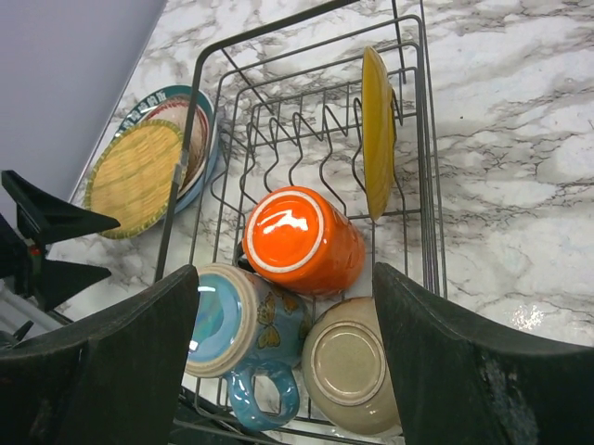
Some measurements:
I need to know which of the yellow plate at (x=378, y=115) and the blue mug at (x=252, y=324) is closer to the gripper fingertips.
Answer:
blue mug
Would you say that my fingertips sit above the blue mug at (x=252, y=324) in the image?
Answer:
yes
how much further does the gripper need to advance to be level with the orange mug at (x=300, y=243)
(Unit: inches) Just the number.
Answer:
3.7
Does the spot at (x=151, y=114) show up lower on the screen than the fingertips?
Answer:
no
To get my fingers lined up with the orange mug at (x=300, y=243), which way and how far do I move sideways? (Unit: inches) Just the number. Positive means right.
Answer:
0.3
